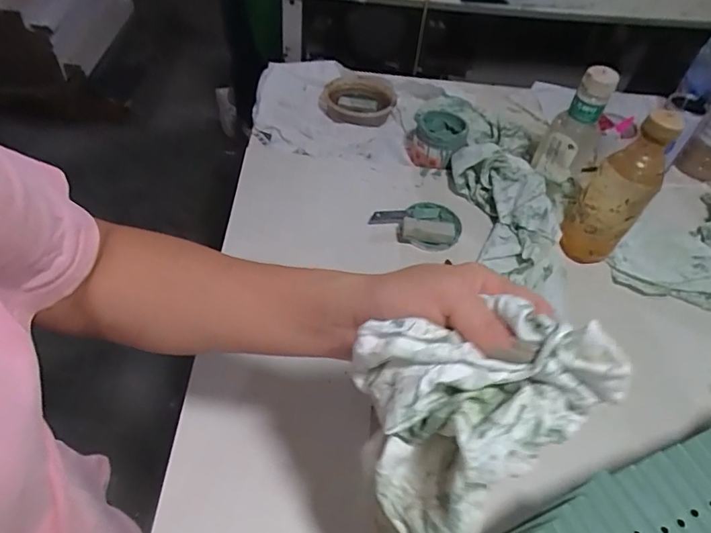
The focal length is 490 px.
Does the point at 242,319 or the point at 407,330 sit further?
the point at 242,319

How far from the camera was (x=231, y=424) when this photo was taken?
1.584ft

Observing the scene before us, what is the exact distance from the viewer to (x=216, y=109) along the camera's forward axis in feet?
7.41

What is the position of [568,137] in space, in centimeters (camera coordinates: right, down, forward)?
(29.2, -17.8, 67.3)

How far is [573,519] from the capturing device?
324 millimetres

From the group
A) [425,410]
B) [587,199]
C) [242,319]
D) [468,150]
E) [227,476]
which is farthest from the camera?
[468,150]

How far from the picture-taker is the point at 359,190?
2.397 feet

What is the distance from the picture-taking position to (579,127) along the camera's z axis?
0.67 m

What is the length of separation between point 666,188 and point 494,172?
301 mm

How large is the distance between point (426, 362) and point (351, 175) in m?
0.55

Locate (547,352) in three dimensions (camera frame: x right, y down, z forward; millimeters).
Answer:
(94, 42, 241)

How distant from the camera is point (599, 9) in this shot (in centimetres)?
154.5

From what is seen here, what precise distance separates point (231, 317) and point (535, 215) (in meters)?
0.49

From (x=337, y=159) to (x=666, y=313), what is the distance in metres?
0.52

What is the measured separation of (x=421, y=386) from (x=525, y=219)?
19.47 inches

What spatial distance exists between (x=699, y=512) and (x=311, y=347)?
11.52 inches

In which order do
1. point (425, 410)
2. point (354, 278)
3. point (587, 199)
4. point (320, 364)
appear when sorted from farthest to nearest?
1. point (587, 199)
2. point (320, 364)
3. point (354, 278)
4. point (425, 410)

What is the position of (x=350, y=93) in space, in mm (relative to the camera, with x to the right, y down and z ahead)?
(-10, -334, 947)

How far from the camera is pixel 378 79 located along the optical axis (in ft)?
3.12

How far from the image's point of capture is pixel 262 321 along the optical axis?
326mm

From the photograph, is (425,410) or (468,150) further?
(468,150)

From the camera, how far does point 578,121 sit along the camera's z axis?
0.66 metres

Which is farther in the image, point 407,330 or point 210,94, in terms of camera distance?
point 210,94
